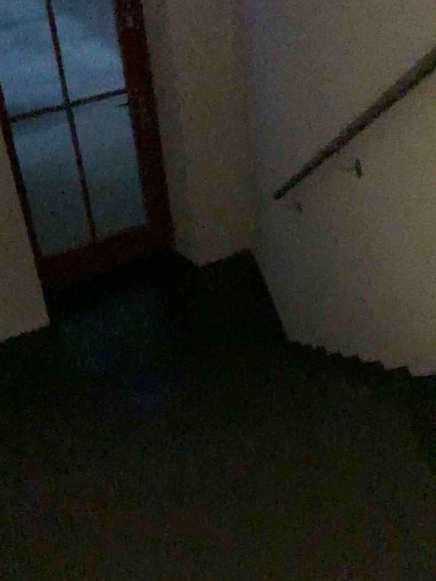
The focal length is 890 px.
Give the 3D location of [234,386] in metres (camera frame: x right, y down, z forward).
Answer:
(0.06, 0.34, 3.12)

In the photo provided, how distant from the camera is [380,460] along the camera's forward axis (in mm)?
1929

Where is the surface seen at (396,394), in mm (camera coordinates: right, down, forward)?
(501, 291, 2443)

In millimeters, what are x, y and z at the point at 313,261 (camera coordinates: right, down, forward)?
(409, -122, 3765)

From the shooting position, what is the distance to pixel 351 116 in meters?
2.93

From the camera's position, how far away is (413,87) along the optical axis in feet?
7.61

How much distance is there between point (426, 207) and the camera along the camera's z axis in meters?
2.38

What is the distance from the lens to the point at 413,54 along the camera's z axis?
228 centimetres

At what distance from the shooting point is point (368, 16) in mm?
2579

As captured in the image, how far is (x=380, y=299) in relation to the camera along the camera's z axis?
295cm

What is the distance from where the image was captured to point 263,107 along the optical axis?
427 cm

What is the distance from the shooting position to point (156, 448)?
2051mm
